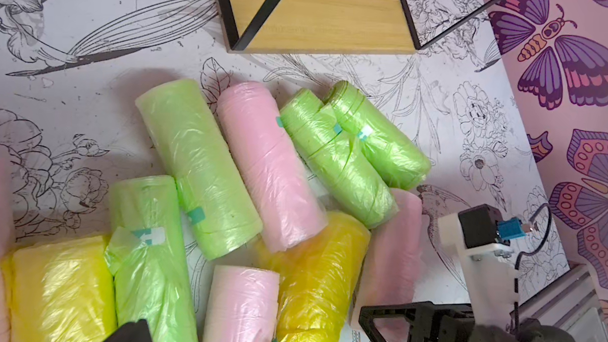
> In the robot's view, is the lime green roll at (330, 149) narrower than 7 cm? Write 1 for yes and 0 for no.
1
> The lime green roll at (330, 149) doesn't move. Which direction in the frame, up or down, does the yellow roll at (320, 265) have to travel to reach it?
Up
